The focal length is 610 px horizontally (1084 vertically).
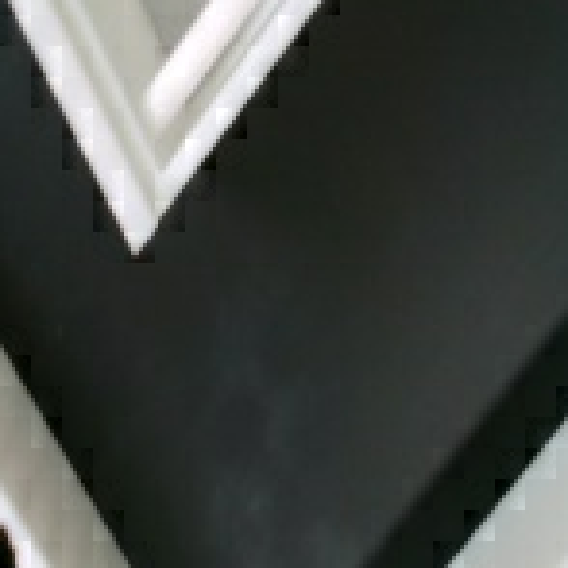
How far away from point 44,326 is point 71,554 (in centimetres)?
4.1

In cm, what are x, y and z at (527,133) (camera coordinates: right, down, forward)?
(7.6, -2.6, 19.0)

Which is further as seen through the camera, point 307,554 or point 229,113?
point 307,554

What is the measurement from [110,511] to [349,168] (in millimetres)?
103

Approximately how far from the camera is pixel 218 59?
132 mm

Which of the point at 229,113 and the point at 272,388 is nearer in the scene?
the point at 229,113

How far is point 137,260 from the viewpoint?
0.192 m

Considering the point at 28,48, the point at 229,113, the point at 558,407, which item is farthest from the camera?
the point at 558,407

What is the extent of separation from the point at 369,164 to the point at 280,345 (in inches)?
1.72

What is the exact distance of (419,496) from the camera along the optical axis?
21.0 centimetres

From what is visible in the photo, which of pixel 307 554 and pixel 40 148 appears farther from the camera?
pixel 307 554

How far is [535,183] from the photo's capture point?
0.633 ft

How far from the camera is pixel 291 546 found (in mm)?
212

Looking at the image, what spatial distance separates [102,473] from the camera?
0.204 meters

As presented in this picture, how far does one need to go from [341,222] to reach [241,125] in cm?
3.6

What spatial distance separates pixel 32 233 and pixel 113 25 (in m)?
0.066

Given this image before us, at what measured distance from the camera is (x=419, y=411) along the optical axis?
0.205 metres

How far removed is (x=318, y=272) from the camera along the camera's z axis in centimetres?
19.5

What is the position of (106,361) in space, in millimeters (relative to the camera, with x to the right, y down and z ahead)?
(-57, 14, 197)

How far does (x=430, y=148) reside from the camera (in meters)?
0.189

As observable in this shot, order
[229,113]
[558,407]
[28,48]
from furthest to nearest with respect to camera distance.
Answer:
[558,407], [28,48], [229,113]

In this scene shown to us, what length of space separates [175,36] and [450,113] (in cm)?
8.4

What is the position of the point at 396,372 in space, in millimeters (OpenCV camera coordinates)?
(37, 17, 202)
